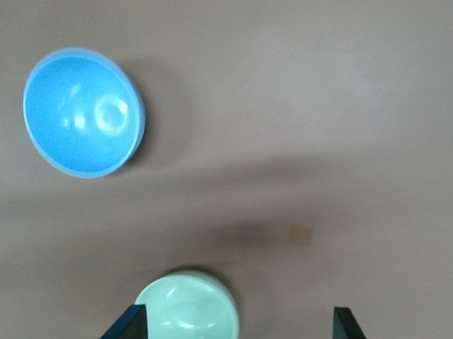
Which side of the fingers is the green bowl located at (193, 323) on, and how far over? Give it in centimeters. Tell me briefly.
8.4 centimetres to the left, approximately.
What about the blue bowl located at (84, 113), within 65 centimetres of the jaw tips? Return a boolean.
true
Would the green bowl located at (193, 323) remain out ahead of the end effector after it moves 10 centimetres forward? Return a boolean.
true
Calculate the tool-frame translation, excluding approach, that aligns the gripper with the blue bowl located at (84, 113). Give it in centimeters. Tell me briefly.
You'd move 20.6 centimetres to the left and 13.5 centimetres up.
